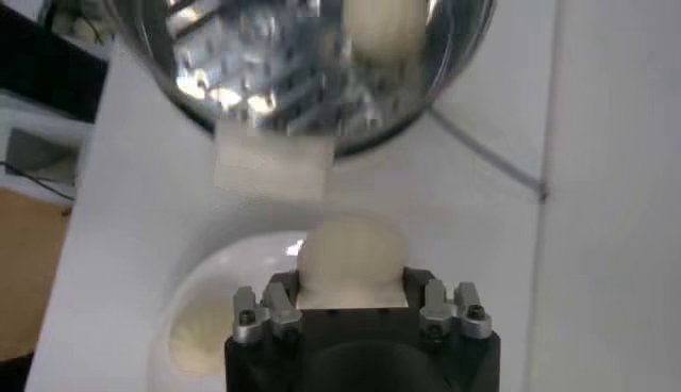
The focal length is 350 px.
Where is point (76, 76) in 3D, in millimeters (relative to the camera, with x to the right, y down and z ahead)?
(-632, -298, 822)

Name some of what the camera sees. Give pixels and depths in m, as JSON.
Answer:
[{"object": "held baozi", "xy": [352, 256], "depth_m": 0.226}, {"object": "steamer", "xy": [266, 65], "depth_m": 0.309}]

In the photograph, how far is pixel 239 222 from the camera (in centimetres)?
43.6

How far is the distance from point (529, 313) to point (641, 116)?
267mm

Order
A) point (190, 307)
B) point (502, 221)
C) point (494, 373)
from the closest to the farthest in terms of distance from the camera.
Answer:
1. point (494, 373)
2. point (190, 307)
3. point (502, 221)

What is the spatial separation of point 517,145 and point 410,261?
226 mm

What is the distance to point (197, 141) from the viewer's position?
44.1 centimetres

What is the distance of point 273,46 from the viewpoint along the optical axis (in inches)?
12.25

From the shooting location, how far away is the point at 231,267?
40.9 centimetres

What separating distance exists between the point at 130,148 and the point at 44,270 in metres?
0.995

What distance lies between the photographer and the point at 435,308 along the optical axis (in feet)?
0.530

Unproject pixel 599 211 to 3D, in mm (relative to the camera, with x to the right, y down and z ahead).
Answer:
(295, 11, 399)

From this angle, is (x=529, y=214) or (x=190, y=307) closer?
(x=190, y=307)

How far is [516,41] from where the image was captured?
51.1 centimetres

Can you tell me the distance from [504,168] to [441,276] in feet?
0.571

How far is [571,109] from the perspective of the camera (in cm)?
49.3

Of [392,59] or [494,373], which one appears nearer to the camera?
[494,373]

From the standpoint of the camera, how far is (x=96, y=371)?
0.398 meters
